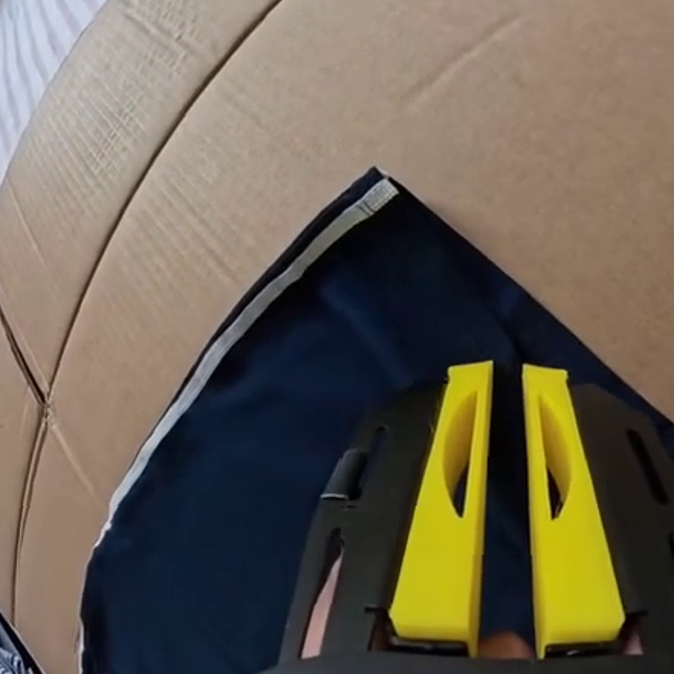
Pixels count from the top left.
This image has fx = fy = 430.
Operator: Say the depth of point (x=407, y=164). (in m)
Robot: Maybe 0.331 meters.
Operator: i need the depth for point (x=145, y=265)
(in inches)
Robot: About 18.4 inches from the camera.
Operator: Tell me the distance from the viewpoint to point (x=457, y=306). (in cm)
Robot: That's 30.3 centimeters.
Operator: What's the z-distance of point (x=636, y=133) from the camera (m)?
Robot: It's roughly 0.248 meters from the lens.
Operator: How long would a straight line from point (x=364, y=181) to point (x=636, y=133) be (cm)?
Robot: 21.3 centimeters
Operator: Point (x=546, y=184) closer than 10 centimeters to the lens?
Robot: No.
